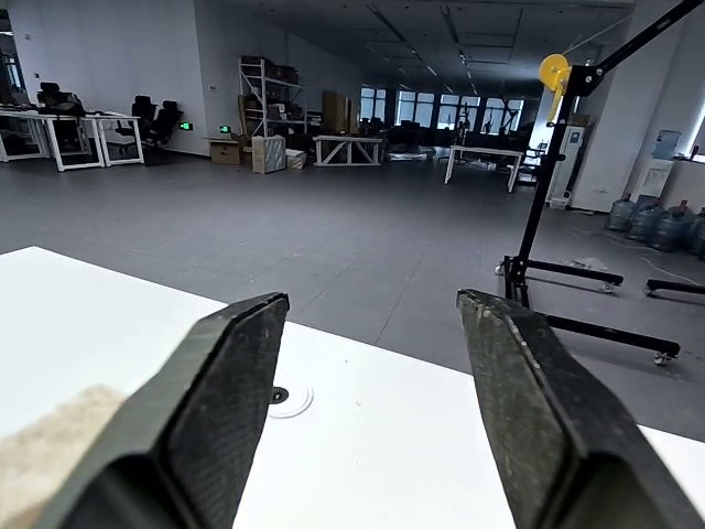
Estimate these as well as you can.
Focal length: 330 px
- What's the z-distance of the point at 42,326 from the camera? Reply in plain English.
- From the viewpoint of this photo, the point at 42,326 is 47.7 centimetres away.
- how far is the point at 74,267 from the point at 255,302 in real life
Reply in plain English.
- The straight-line distance between the point at 255,302 and the point at 74,267 is 76.9 centimetres.
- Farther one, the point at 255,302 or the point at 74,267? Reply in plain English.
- Seen from the camera, of the point at 255,302 and the point at 74,267 the further one is the point at 74,267.
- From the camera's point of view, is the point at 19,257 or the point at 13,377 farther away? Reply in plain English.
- For the point at 13,377 versus the point at 19,257, the deeper object is the point at 19,257.
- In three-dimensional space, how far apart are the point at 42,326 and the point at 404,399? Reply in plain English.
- The distance from the point at 42,326 to the point at 404,399 is 52.1 centimetres.
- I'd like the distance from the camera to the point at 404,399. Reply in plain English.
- The point at 404,399 sits 40.1 centimetres from the camera.
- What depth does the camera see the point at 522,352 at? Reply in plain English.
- The camera is separated from the point at 522,352 by 6.5 centimetres.
